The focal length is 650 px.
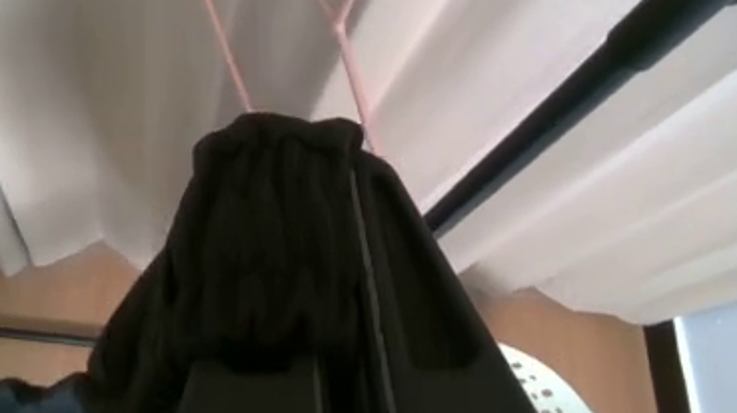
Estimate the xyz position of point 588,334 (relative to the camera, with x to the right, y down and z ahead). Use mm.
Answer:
(483, 287, 1525)

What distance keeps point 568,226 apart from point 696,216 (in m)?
0.179

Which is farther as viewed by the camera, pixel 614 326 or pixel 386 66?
pixel 614 326

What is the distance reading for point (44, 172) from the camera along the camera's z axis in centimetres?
96.2

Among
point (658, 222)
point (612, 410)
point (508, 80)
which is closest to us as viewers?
point (508, 80)

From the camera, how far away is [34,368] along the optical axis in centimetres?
113.8

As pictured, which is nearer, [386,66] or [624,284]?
[386,66]

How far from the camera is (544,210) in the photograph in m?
1.000

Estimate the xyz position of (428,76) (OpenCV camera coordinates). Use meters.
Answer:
(0.069, -0.160, 0.803)

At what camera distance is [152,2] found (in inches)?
25.88

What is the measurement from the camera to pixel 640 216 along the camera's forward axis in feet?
3.431

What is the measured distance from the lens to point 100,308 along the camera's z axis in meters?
1.220

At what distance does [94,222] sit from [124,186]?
229 mm

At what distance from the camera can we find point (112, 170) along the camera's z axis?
1015mm

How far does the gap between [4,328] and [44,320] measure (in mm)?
74

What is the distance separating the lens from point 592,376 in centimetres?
147.8

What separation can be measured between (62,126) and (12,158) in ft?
0.282

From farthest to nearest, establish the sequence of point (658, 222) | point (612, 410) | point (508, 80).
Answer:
point (612, 410) > point (658, 222) > point (508, 80)

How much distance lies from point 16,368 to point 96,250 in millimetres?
278

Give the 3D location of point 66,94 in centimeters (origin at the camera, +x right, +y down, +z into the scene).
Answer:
(-42.4, -15.7, 84.2)

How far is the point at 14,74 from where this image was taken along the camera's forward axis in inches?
28.94

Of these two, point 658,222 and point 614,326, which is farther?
point 614,326

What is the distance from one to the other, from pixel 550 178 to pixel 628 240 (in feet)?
0.960
